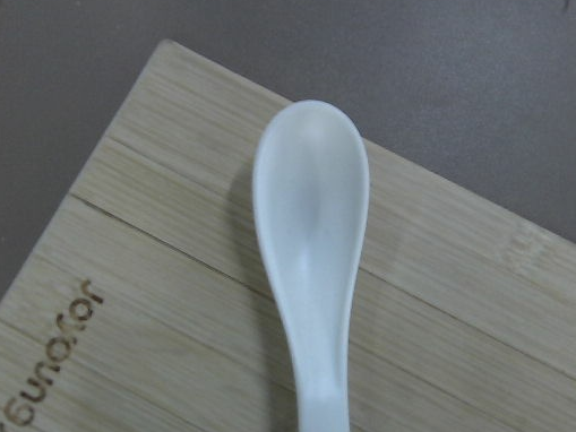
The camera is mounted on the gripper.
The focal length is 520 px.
**Question:** whats closer to the camera the spot at pixel (490, 149) or the spot at pixel (199, 356)
**Answer:** the spot at pixel (199, 356)

**Question:** From this vantage point, how far off is the spot at pixel (353, 145) (inches)?
**Answer:** roughly 6.3 inches

**Question:** Give me the depth of the spot at pixel (265, 80). [inches]
**Answer:** roughly 7.8 inches

**Question:** How far does the camera sit from the spot at pixel (568, 342) (inches)?
**Answer:** roughly 6.7 inches

**Question:** What's the as-the-crow-flies distance from the spot at pixel (568, 342) to the spot at pixel (550, 380) (inches)?
**Answer:** roughly 0.5 inches

**Question:** Depth estimate for the spot at pixel (550, 380), please. [inches]
**Answer:** roughly 6.6 inches

**Question:** What's the depth of the spot at pixel (218, 257) in this frame (inches)?
**Answer:** roughly 6.6 inches

